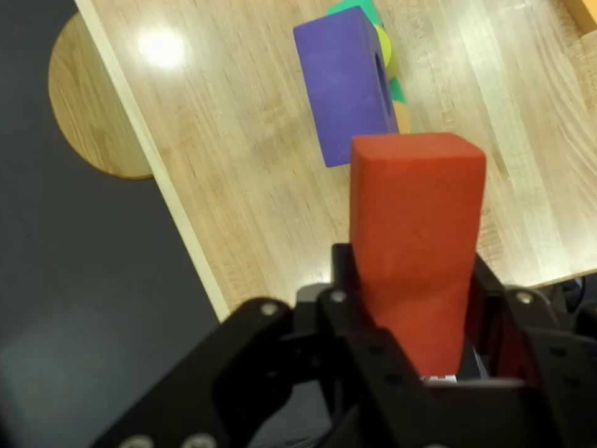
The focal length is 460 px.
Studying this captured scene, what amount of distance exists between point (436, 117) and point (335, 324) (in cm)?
37.9

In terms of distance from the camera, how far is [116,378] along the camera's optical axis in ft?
6.558

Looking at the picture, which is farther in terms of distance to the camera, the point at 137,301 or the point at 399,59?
the point at 137,301

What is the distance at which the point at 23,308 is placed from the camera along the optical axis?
2058 millimetres

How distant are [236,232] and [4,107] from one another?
175.3 centimetres

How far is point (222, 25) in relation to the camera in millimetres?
480

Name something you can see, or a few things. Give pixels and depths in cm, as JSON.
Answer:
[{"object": "purple block", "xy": [340, 81], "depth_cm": 23.6}, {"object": "red block", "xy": [418, 205], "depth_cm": 12.9}]

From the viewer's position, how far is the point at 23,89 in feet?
5.885

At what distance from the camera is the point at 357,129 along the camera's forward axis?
0.239m

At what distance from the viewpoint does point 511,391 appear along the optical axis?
91mm

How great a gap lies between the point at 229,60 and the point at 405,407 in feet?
1.530

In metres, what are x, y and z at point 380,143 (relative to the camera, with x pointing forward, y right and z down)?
(0.140, 0.025, -0.025)

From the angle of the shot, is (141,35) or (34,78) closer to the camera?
(141,35)

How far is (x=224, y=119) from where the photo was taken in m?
0.502

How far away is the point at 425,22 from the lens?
1.390ft

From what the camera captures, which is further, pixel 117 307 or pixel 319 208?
pixel 117 307

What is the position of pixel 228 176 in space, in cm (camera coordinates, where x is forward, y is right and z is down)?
(51.6, -7.8, -5.3)

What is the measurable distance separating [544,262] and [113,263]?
5.653 ft
